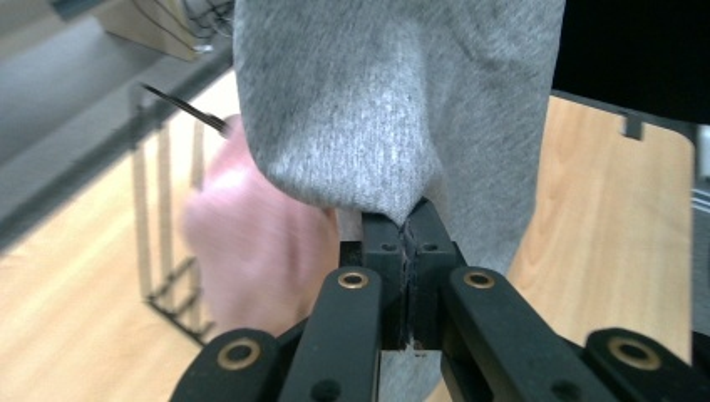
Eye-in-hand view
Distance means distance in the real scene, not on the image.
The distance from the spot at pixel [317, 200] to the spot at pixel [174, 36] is 67.1 inches.
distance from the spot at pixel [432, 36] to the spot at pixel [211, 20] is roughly 76.8 inches
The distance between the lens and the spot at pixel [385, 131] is 3.7 inches.
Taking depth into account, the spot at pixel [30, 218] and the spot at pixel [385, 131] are 55.7 inches apart.
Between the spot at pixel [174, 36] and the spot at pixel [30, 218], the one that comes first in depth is the spot at pixel [30, 218].
